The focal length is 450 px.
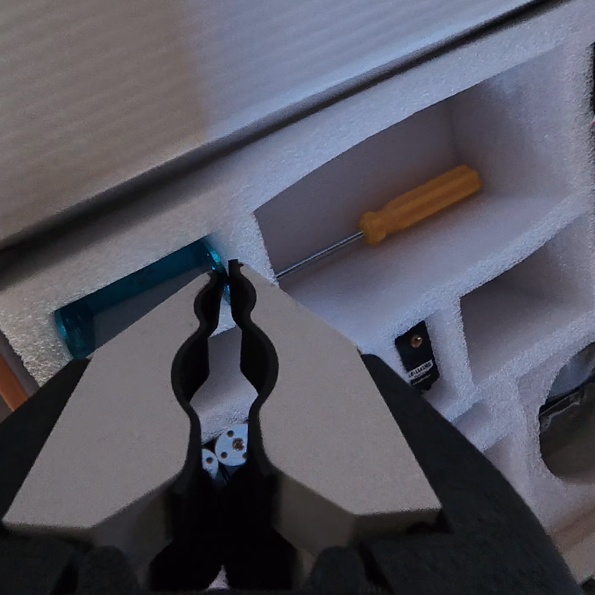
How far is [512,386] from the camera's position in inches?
9.43

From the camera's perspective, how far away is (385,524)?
0.066m

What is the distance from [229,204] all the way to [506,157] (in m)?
0.150

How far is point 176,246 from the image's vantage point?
0.484ft

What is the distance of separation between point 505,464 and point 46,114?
10.26 inches

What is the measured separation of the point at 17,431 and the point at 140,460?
23mm

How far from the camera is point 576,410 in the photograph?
30.1 centimetres

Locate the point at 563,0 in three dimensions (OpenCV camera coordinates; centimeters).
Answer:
(10.0, -11.5, 19.9)

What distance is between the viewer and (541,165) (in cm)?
22.3

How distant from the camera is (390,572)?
0.060 m

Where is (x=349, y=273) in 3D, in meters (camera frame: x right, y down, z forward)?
(0.022, -0.011, 0.229)

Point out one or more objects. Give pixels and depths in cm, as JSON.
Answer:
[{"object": "yellow screwdriver", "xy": [423, 204], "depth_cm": 24.6}, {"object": "small black servo", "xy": [415, 359], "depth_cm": 22.0}, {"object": "blue-handled screwdriver", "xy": [135, 300], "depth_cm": 16.8}, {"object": "box lid", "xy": [100, 7], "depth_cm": 11.4}, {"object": "white foam insert", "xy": [364, 136], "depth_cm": 17.1}]

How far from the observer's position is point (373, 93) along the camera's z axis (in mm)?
166

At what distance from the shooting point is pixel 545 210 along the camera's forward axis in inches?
8.73
